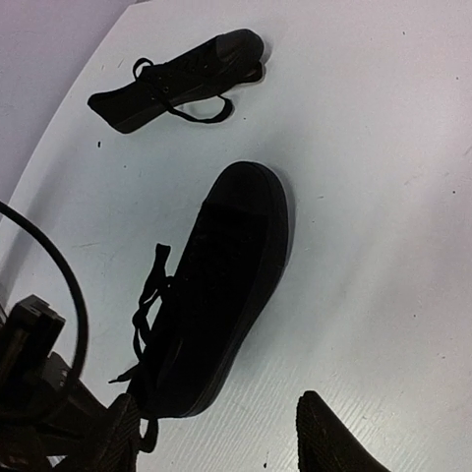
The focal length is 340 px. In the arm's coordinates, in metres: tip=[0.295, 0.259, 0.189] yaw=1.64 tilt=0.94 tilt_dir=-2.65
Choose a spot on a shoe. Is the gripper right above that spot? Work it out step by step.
Shoe: at (226, 61)
Where the gripper would land: (334, 372)
Offset right in the picture ≈ -0.070 m
Offset up in the picture ≈ 0.340 m
Picture right, in the arm's axes = (cos(yaw), sin(yaw)) = (cos(1.64), sin(1.64)) = (-0.069, 0.998)
Picture up, in the arm's axes = (-sin(yaw), cos(yaw)) = (-0.998, -0.069)
Move = offset right · picture right + offset up · picture up = -0.070 · (-0.069, 0.998) + 0.340 · (-0.998, -0.069) = (-0.334, -0.093) m
New position = tip + move = (0.295, 0.259) + (-0.334, -0.093) = (-0.039, 0.166) m
Length of the move = √((-0.334)² + (-0.093)²) = 0.347 m
Lined up (within 0.02 m)? 0.347 ≥ 0.02, so no
